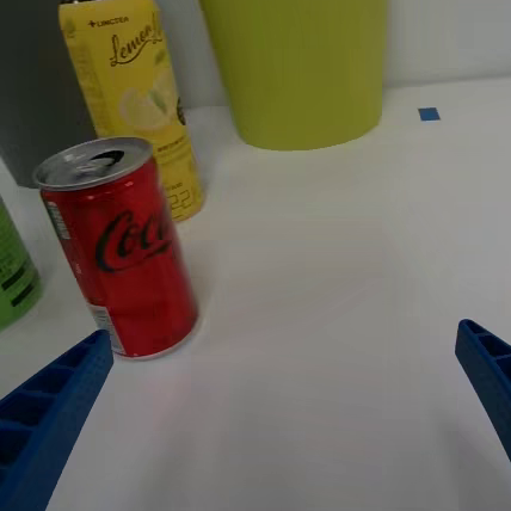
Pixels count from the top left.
Please work out how wide the red can seen at <117, 250> is. Give it in centimeters. Answer in a sentence.
Answer:
The real-world width of the red can seen at <117, 250> is close to 4.9 centimetres.
What is the true length of the red can seen at <117, 250>, not its size in pixels in centimeters? Answer in a sentence.
Answer:
Along its longest axis, the red can seen at <117, 250> measures 11.1 centimetres.
Give the depth of the red can seen at <117, 250> relative to the camera. Give it in centimeters. Answer in a sentence.
Answer:
From where the picture was taken, the red can seen at <117, 250> is about 20.5 centimetres away.
what is distance of the yellow bottle seen at <130, 93> to the camera
Give it in centimeters. Answer in a sentence.
Answer:
The camera sees the yellow bottle seen at <130, 93> at a depth of 30.6 centimetres.
Quick one: depth of the gray bin seen at <36, 47> in centimeters? Answer in a sentence.
Answer:
The distance from the camera to the gray bin seen at <36, 47> is 38.2 centimetres.
